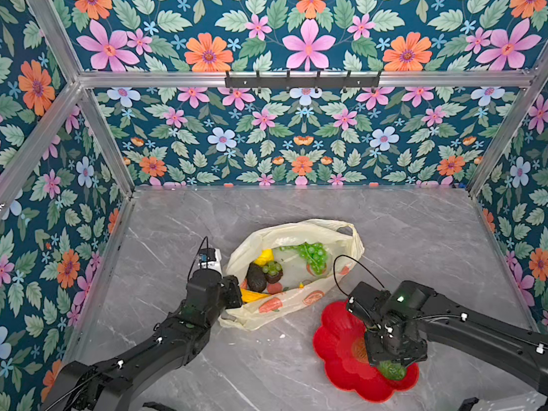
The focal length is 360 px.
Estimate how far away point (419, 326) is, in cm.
55.5
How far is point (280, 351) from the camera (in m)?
0.89
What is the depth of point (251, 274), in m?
0.97
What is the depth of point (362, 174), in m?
1.23
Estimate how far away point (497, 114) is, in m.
1.06
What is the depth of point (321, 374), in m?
0.83
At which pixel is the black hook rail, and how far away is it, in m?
(289, 82), 0.939 m
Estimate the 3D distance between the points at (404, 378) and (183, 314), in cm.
50.6
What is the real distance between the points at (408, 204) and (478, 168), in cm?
26.4
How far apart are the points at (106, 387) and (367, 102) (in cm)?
91.9
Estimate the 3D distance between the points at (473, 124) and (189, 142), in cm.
86.4
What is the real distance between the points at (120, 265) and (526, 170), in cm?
118.8
